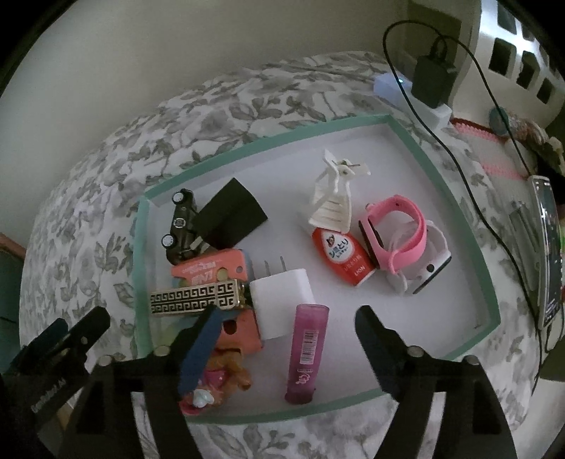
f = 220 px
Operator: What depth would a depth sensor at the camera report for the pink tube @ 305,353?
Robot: 0.120 m.
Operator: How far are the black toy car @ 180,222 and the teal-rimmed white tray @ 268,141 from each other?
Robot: 0.113 m.
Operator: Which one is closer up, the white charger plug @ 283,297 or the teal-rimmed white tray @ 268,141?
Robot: The white charger plug.
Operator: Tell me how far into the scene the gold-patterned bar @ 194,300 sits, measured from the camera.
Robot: 0.141 m.
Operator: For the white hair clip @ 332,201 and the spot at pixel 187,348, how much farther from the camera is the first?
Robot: 0.069 m.
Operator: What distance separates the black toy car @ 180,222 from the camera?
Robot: 0.173 m.
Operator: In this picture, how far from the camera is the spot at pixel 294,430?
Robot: 0.128 m.
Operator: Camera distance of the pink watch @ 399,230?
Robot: 0.154 m.
